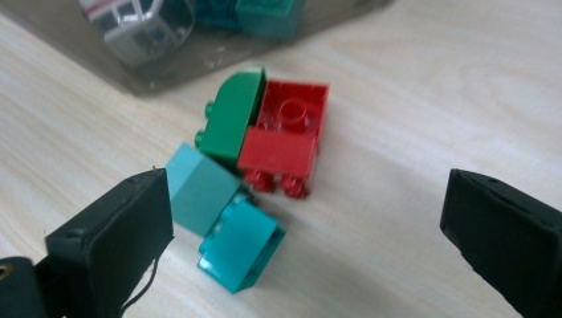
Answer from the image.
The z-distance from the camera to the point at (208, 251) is 0.113 m.
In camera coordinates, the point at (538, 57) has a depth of 0.156 m.
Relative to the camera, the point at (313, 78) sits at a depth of 0.170 m.
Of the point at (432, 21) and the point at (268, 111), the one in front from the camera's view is the point at (268, 111).
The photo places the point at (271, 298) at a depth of 0.134 m.
